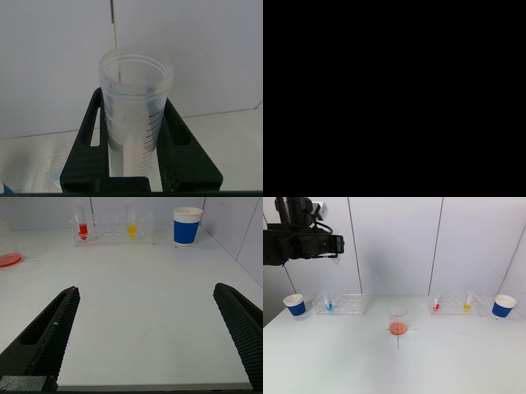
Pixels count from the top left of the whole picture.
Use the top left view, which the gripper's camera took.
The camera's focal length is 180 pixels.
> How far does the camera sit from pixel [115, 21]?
Around 29.1 cm.
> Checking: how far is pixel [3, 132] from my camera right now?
47.6 cm.
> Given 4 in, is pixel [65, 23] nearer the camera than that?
No
